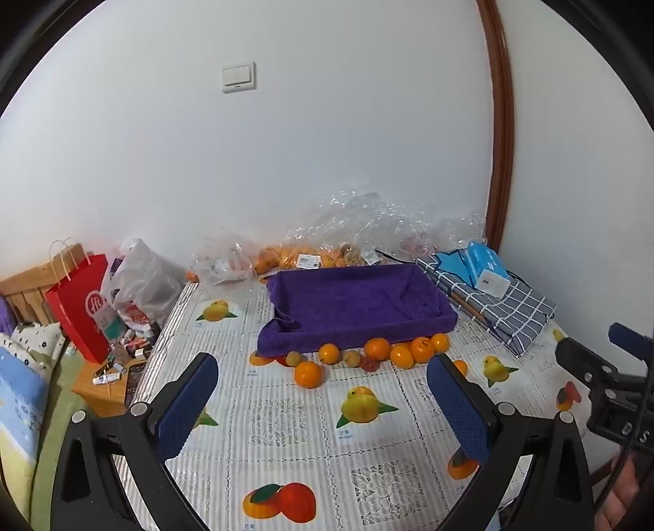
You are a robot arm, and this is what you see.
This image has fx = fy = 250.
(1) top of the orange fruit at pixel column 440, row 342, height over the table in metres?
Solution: 0.026
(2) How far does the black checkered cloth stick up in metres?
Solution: 0.050
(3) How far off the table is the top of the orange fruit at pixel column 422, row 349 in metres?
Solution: 0.034
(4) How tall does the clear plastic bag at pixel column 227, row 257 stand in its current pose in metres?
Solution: 0.129
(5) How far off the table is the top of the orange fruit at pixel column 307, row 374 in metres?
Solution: 0.029
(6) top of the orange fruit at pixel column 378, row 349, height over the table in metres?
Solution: 0.031
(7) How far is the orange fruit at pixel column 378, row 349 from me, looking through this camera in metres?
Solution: 0.369
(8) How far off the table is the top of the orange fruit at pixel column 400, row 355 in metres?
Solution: 0.026
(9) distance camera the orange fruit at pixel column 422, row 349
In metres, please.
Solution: 0.361
